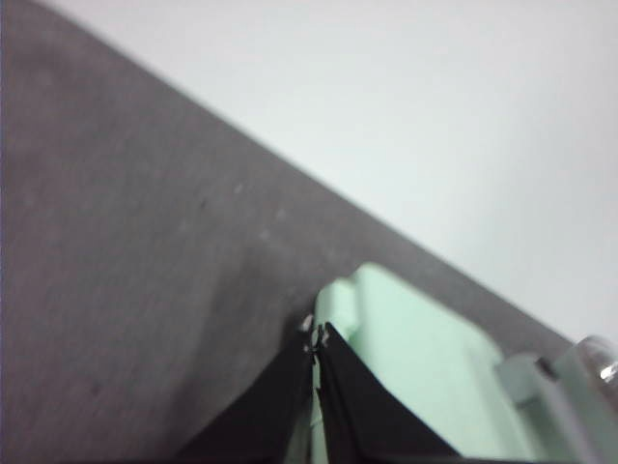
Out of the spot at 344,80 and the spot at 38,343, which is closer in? spot at 38,343
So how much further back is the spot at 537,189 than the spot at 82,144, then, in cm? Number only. 34.6
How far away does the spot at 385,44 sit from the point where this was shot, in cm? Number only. 65.0
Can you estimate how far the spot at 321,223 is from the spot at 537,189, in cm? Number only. 41.1
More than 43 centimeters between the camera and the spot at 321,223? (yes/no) Yes
